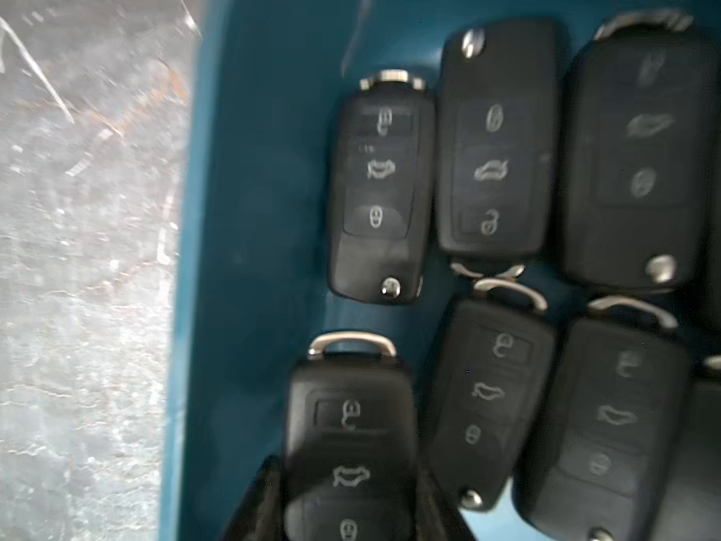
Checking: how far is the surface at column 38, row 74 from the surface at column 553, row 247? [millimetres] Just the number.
238
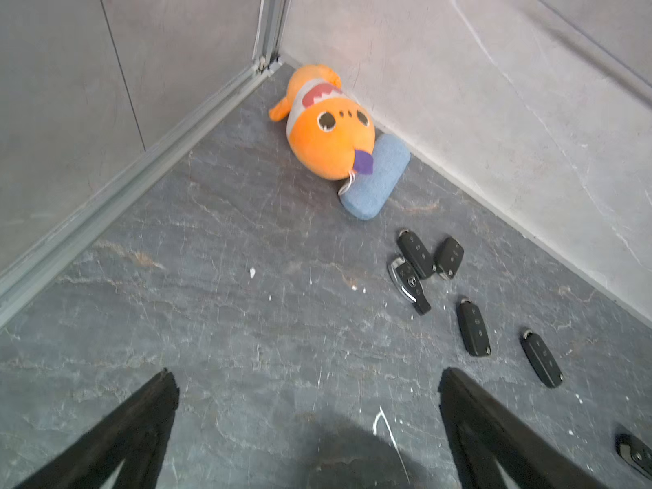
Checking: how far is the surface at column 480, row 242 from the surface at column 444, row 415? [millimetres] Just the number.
432
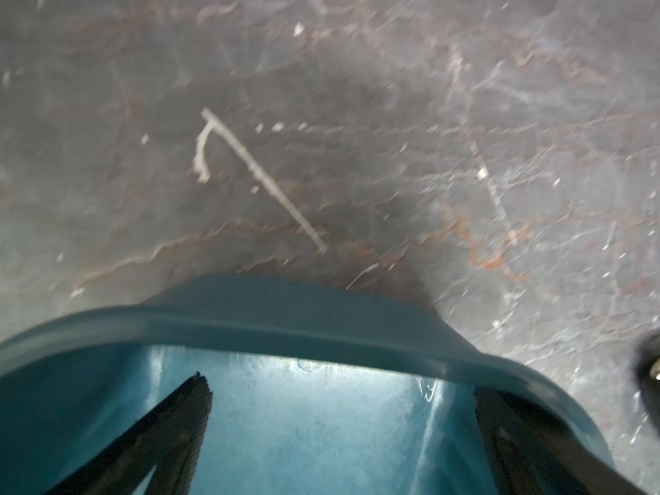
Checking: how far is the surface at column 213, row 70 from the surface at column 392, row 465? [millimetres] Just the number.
184
